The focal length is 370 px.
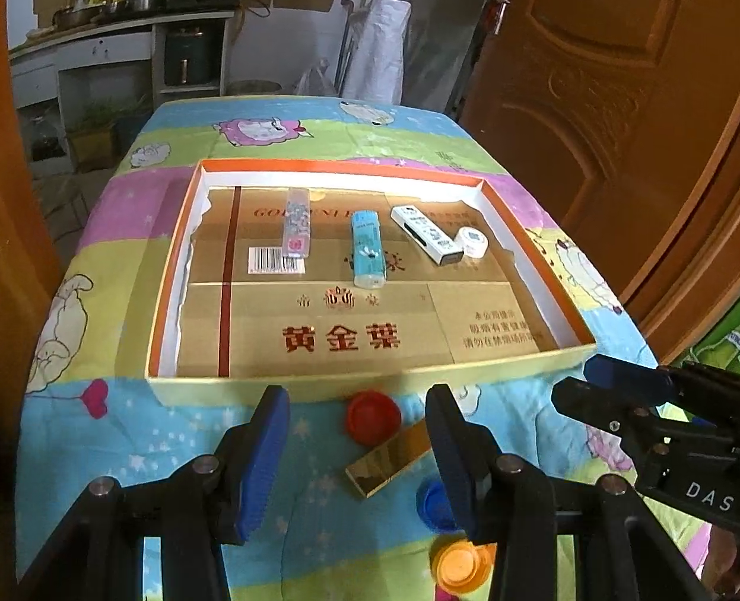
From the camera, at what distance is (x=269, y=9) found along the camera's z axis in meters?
1.404

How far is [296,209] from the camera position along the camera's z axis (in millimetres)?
280

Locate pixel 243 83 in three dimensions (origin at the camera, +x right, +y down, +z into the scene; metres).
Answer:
(-0.672, -1.160, 1.615)

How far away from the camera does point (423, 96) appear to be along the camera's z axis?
144.5 cm

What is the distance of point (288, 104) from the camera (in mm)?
520

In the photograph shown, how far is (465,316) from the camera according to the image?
270 mm

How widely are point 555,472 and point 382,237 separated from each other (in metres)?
0.228

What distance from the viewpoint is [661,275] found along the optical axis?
0.514 m

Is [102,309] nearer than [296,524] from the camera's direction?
No

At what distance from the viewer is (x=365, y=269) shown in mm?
258

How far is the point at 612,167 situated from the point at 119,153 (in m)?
1.975

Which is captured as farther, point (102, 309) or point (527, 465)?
point (102, 309)

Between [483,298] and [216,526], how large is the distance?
0.860ft

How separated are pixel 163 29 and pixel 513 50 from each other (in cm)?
138.5

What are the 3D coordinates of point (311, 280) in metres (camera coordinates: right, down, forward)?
(-0.041, -0.014, 0.257)

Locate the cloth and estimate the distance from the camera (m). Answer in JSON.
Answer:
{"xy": [174, 438], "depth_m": 0.165}

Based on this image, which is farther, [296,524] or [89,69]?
[89,69]

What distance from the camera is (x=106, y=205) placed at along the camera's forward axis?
272mm
